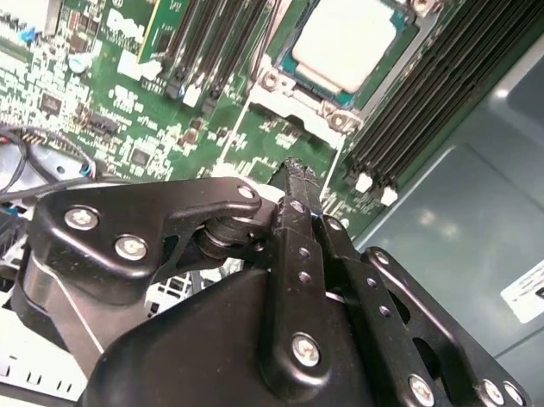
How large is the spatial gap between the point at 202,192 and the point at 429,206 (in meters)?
0.156

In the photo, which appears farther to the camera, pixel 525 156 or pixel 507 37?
pixel 507 37

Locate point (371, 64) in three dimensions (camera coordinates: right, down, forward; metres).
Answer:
(0.053, -0.074, 0.183)

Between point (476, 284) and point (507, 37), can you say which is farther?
point (507, 37)

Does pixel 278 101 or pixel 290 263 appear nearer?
pixel 290 263

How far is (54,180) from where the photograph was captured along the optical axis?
22.3cm

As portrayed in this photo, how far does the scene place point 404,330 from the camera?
8.2 cm

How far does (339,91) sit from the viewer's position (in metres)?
0.192

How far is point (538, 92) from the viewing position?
17.4cm

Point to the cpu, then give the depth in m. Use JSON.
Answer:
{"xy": [349, 42], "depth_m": 0.177}

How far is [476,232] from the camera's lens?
0.169m

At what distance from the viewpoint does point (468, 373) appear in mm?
84

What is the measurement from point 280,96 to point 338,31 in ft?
0.145

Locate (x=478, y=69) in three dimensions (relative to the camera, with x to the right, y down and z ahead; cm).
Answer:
(11.6, -7.6, 19.1)

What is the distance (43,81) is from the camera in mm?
195

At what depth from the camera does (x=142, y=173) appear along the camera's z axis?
0.750 ft

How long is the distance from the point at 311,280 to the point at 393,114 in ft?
0.508

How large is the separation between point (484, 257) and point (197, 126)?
6.66 inches
